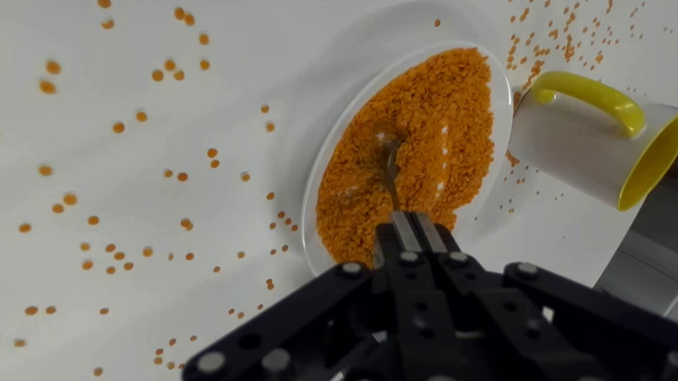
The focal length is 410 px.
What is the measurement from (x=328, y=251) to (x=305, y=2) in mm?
150

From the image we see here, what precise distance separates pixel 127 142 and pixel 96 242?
0.050m

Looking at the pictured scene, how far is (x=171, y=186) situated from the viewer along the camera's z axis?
19.2 cm

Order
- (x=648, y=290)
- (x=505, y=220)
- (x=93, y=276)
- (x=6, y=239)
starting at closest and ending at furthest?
(x=6, y=239), (x=93, y=276), (x=505, y=220), (x=648, y=290)

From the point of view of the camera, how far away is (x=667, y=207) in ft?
6.889

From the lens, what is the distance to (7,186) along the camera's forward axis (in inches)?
6.02

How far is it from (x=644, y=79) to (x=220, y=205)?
1.627 feet

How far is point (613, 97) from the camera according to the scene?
260 mm

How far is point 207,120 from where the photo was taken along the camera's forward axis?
0.187 metres

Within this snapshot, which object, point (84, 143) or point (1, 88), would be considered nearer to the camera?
point (1, 88)

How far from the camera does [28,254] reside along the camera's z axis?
16.8 centimetres

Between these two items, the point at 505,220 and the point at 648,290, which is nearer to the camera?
the point at 505,220

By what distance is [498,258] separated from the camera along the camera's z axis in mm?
463

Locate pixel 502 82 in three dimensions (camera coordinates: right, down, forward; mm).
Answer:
(112, -74, 279)

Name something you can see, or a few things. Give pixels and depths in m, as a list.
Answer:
- plate (504, 98): 0.290 m

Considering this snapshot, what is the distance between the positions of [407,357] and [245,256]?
177 millimetres

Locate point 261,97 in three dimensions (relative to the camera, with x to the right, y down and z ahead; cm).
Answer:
(-3.8, -4.6, 19.8)

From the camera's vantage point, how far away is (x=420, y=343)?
83 mm
